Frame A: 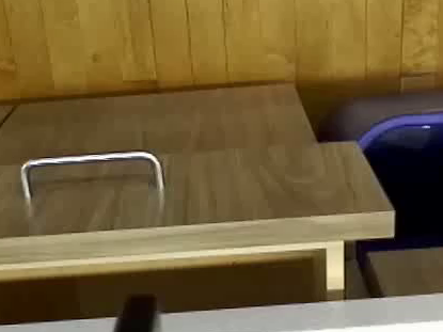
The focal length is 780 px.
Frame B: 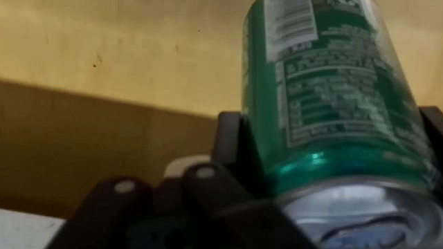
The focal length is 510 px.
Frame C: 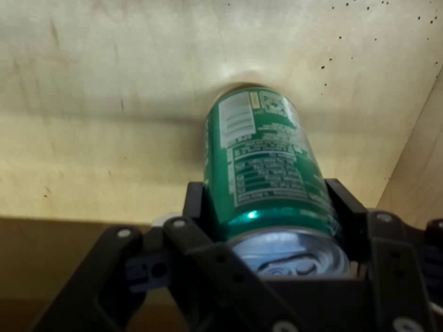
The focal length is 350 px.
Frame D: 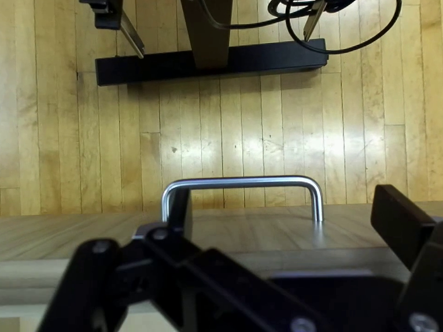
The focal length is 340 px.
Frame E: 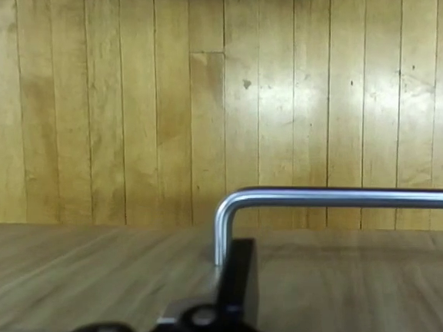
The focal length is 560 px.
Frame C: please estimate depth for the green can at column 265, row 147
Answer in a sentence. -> The estimated depth of the green can at column 265, row 147 from the camera is 15 cm.
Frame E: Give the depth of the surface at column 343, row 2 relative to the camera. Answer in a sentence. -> In camera coordinates, the surface at column 343, row 2 has a depth of 87 cm.
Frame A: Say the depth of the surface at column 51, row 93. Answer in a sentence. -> The scene depth at the surface at column 51, row 93 is 132 cm.
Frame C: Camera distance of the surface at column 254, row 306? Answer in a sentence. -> The surface at column 254, row 306 lies at roughly 8 cm from the camera.
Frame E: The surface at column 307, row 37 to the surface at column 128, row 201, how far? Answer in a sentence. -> The direct distance between the surface at column 307, row 37 and the surface at column 128, row 201 works out to 40 cm.
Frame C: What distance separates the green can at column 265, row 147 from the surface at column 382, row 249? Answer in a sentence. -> In the real scene, the green can at column 265, row 147 and the surface at column 382, row 249 are separated by 6 cm, point to point.
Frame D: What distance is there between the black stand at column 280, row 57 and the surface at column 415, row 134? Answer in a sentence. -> A straight line from the black stand at column 280, row 57 to the surface at column 415, row 134 would be 43 cm long.
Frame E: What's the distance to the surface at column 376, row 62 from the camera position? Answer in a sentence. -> The distance between the lens and the surface at column 376, row 62 is 87 cm.
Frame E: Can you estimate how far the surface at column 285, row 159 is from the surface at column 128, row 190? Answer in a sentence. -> A string stretched from the surface at column 128, row 190 to the surface at column 285, row 159 would measure 27 cm.
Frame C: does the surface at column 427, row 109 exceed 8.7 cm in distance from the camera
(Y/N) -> Y
